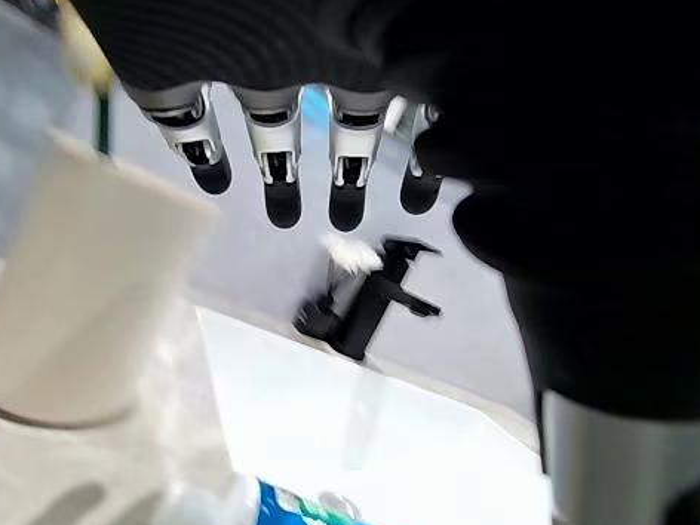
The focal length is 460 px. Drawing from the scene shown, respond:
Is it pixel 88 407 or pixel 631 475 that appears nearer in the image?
pixel 631 475

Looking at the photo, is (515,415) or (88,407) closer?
(88,407)

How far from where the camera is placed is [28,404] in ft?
0.624

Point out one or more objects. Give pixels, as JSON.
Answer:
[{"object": "cup", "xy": [85, 288]}]

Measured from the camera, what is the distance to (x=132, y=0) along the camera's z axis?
71 millimetres

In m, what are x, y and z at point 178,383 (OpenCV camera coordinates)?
(-0.114, 0.081, 0.295)

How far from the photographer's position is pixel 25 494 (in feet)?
0.497

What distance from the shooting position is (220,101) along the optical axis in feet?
1.739

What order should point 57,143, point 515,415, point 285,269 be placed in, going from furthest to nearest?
1. point 515,415
2. point 285,269
3. point 57,143

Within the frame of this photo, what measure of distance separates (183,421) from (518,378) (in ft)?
2.178

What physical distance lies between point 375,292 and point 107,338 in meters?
0.422

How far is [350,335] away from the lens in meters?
0.595

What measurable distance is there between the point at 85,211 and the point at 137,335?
0.062 m

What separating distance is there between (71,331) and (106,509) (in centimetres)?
7.5

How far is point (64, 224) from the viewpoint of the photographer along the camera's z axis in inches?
7.40

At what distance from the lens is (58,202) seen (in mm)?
188

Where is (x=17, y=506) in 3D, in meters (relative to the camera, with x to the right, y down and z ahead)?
(-0.112, 0.082, 0.145)

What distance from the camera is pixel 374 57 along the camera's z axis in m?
0.064
